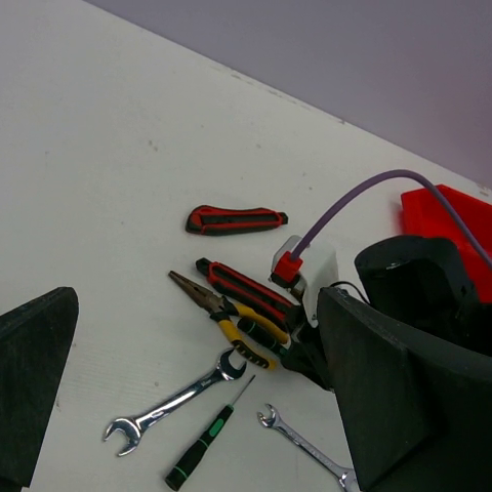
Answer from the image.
Determine whether a 7 centimeters forward translation of the gripper moves the fingertips beyond the point level with the large wrench at (132, 425). Answer yes or no.
Yes

Hey, is the green screwdriver at (187, 463) at most 10 centimeters away from the gripper's fingertips if you measure in a straight line? Answer yes or no.
No

Right or left: which way would the large wrench at (132, 425) need to move to be horizontally centred in the frame?
right

